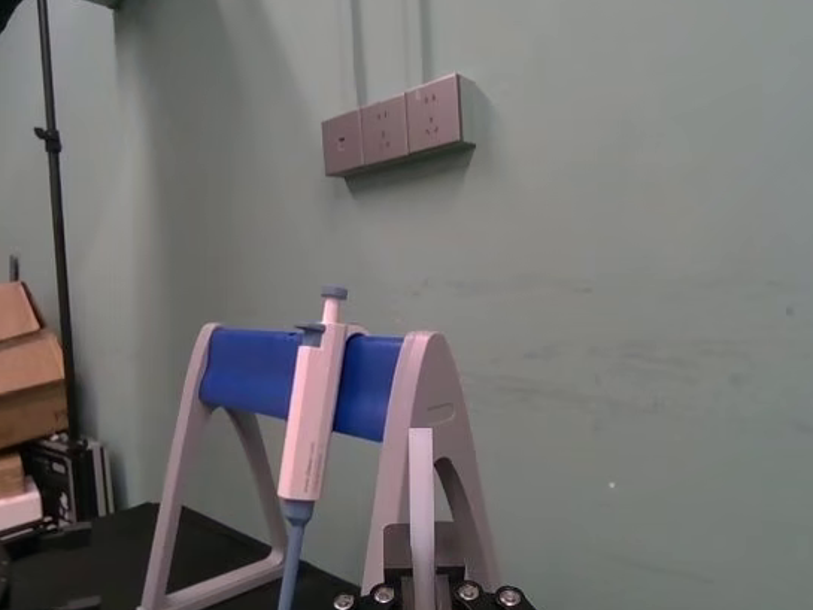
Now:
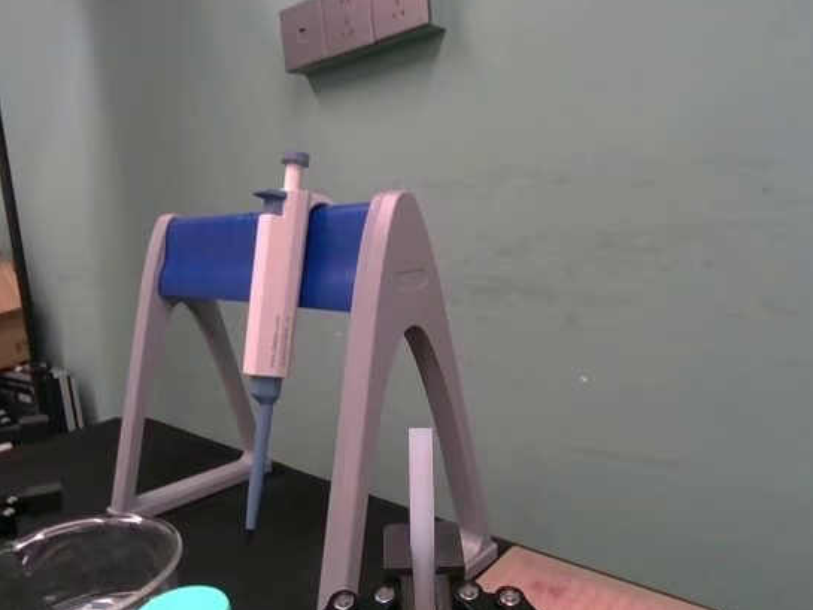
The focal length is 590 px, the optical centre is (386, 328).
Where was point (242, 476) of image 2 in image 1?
[270, 576]
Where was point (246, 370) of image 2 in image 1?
[281, 493]
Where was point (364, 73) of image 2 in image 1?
[399, 180]
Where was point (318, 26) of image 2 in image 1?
[357, 136]
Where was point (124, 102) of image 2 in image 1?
[173, 193]
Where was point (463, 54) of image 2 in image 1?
[492, 168]
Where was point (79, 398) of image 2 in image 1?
[110, 470]
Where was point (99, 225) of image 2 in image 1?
[141, 304]
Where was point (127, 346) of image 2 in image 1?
[160, 421]
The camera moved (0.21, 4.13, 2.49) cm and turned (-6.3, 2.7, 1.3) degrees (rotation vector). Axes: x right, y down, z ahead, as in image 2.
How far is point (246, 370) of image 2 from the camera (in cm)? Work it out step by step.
Match in image 1: (281, 493)
Lens distortion: small
With the camera's turn undone = (281, 493) rotated by (6.3, -2.7, -1.3) degrees = (258, 429)
Disparity in y = 429 − 370 = 59 px
Pixels from centre = 429 − 328 = 101 px
Depth = (focal length × move down − pixels from centre × move ahead) ÷ disparity = (590 × 4.13 − 101 × 2.49) ÷ 59 = (2436.7 − 251.49) ÷ 59 = 2185.21 ÷ 59 = 37.0 cm
